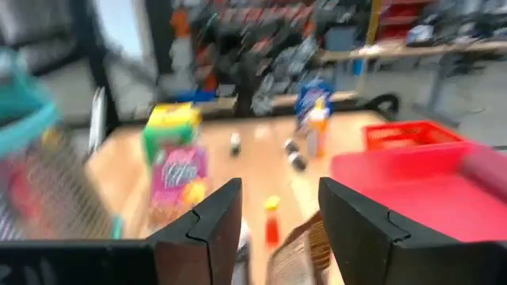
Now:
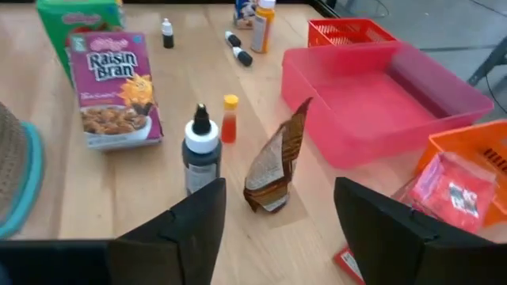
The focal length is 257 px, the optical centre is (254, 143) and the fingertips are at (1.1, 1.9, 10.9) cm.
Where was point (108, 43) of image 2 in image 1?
[179, 157]
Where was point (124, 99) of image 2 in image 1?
[180, 203]
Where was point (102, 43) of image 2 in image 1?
[175, 157]
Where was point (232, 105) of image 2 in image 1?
[272, 208]
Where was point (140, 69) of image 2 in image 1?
[198, 178]
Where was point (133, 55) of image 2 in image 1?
[195, 167]
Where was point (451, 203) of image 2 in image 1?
out of view
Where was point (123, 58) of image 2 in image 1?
[186, 170]
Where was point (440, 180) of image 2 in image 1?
out of view
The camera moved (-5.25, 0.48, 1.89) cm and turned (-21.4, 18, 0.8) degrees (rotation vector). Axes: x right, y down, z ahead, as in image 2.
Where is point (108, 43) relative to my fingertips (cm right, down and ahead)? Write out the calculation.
Same point in image 1: (179, 157)
Lens distortion: small
Without the rotation = (179, 157) rotated by (21.4, -18, -0.8) degrees = (70, 53)
Shift in x = 70 − 108 = -38 px
Pixels from centre = 70 − 254 = -184 px
Depth = (focal length × move right − pixels from centre × move ahead) / shift = (257 × (-5.25) − (-184) × 1.89) / (-38) = (-1349.25 − (-347.76)) / (-38) = -1001.49 / (-38) = 26.4 cm
Right of the camera ≈ -15.2 cm
Down from the camera ≈ -10.4 cm
From the fingertips = (right, down, depth) − fingertips = (-15.2, -10.4, 26.4) − (1.1, 1.9, 10.9) = (-16.3, -12.3, 15.5) cm
Between the fingers? no
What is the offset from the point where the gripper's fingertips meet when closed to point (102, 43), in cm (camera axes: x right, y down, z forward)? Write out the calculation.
Same point in image 1: (175, 157)
Lens distortion: small
Without the rotation = (175, 157) rotated by (21.4, -18, -0.8) degrees = (64, 53)
Shift in x = 64 − 102 = -38 px
Pixels from centre = 64 − 254 = -190 px
Depth = (focal length × move right − pixels from centre × move ahead) / shift = (257 × (-5.25) − (-190) × 1.89) / (-38) = (-1349.25 − (-359.1)) / (-38) = -990.15 / (-38) = 26.1 cm
Right of the camera ≈ -15.6 cm
Down from the camera ≈ -10.3 cm
From the fingertips = (right, down, depth) − fingertips = (-15.6, -10.3, 26.1) − (1.1, 1.9, 10.9) = (-16.7, -12.2, 15.2) cm
Between the fingers? no
